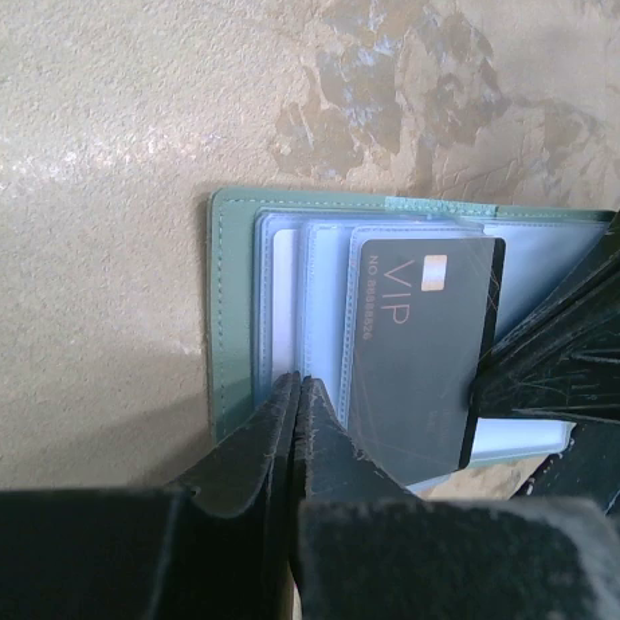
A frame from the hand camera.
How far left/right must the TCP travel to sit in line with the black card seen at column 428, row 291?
It's 1.5 in to the right.
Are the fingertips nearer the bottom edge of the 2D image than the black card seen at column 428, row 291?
Yes.
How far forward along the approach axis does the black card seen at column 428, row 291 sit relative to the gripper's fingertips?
1.1 in in the pointing direction.
